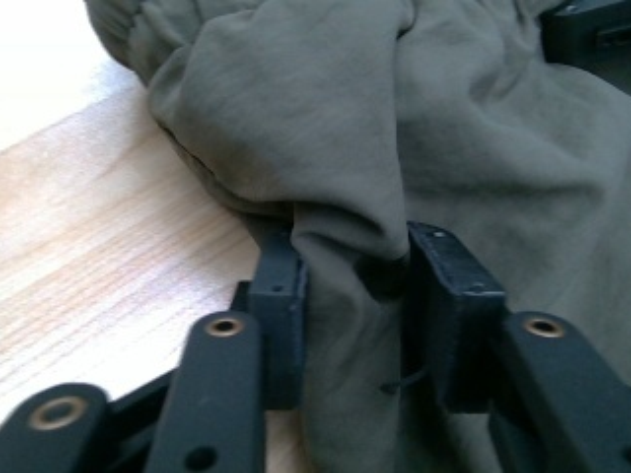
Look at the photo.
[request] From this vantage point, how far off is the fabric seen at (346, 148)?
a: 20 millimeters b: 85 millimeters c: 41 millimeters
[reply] b: 85 millimeters
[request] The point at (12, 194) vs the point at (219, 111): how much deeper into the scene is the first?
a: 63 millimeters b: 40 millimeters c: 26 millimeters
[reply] c: 26 millimeters
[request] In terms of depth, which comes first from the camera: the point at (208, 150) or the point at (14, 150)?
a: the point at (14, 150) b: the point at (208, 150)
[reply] b: the point at (208, 150)
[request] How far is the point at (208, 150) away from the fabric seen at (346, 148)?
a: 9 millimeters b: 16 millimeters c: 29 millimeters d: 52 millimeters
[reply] c: 29 millimeters
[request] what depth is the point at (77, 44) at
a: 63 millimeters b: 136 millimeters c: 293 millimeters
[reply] b: 136 millimeters
